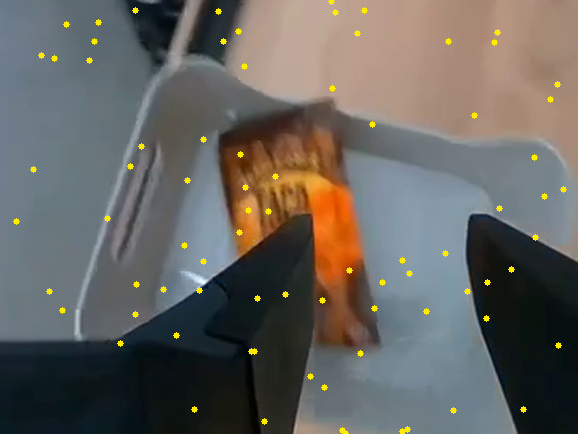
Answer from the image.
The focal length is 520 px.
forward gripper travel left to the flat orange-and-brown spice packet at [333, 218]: 132 mm.
